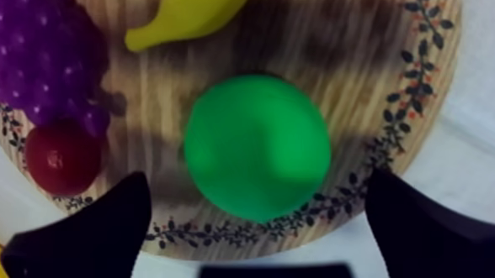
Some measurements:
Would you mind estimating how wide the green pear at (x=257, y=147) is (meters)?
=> roughly 0.065 m
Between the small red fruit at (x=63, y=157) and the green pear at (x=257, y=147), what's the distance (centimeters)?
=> roughly 10.9 cm
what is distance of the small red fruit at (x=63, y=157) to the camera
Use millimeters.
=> roughly 157 mm
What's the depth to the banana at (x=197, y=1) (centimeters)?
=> roughly 14.2 cm
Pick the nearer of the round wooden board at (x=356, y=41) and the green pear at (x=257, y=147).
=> the green pear
